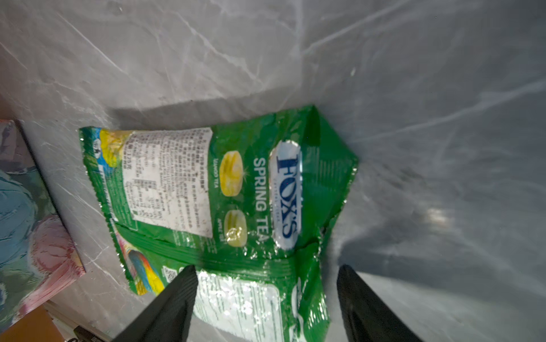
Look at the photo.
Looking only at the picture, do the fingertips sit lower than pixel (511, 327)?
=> No.
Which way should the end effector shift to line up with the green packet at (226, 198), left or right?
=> Left.
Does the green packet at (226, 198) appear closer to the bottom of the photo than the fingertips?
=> No.
